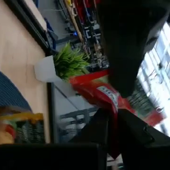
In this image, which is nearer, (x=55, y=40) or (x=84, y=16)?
(x=55, y=40)

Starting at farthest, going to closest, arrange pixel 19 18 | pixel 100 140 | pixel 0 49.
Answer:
pixel 19 18 → pixel 0 49 → pixel 100 140

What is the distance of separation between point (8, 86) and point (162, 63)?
4.046m

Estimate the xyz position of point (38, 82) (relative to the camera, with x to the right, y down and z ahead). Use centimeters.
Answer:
(-14.3, -0.8, 48.8)

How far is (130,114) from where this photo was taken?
8.8 cm

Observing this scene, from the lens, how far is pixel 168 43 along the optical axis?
3.603 meters

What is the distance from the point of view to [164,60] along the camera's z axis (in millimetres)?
3685

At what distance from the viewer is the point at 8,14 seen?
417mm

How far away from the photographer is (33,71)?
47.5 cm

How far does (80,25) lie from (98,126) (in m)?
2.805

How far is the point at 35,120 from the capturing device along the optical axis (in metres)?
0.262

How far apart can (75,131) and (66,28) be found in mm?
3025

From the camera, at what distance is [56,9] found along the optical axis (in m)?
3.522

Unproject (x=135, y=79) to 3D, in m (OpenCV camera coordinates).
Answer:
(0.044, -0.004, 0.130)

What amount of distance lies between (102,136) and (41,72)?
43.4 cm

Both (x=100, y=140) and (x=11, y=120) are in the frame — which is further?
(x=11, y=120)

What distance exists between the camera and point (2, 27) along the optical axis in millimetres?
376

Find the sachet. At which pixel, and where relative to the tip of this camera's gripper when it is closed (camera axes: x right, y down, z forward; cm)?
(106,100), offset (-0.6, -1.0, -1.2)
